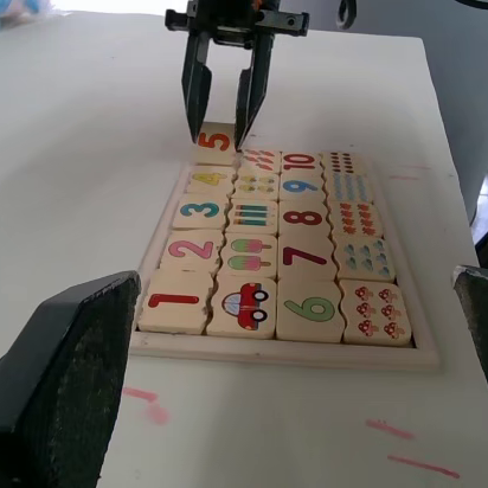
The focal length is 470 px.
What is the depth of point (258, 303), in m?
0.201
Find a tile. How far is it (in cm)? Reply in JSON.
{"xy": [243, 302], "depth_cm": 20.1}
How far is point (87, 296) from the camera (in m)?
0.078
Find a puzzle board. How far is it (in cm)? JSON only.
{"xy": [274, 263], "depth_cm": 22.5}
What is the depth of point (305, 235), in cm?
24.6
